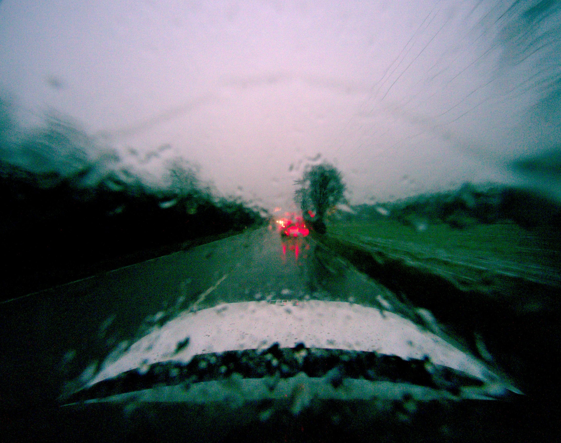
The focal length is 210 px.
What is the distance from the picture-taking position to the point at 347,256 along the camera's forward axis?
9.03 meters

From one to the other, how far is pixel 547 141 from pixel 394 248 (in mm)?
18881

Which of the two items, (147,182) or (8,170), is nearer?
(8,170)

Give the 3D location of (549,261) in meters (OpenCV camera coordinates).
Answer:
(4.57, 0.70, 3.61)

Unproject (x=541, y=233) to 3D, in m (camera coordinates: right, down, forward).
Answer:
(4.52, 0.22, 3.69)

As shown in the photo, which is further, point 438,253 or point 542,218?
point 438,253

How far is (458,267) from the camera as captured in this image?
12367 millimetres

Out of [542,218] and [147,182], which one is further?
[147,182]

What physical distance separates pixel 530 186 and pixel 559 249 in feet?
3.69

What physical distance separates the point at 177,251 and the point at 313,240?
29.6 feet

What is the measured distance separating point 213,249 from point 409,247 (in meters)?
21.0

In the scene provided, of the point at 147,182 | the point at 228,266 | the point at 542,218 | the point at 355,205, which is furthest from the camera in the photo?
the point at 147,182

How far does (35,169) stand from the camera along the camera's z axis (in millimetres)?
8469

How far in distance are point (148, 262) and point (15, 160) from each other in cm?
696

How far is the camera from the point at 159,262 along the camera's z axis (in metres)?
8.04

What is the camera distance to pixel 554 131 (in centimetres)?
363

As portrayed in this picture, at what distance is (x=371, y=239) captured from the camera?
33.0m

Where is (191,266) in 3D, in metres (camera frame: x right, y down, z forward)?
(-3.22, 1.59, 7.28)

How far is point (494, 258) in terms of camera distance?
4.26 metres

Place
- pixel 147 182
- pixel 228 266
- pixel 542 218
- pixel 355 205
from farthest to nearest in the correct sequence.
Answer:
pixel 147 182
pixel 355 205
pixel 228 266
pixel 542 218

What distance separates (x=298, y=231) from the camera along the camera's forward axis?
18.5 metres

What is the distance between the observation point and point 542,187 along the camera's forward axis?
3.93 meters

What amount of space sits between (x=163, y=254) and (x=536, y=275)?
1211 cm
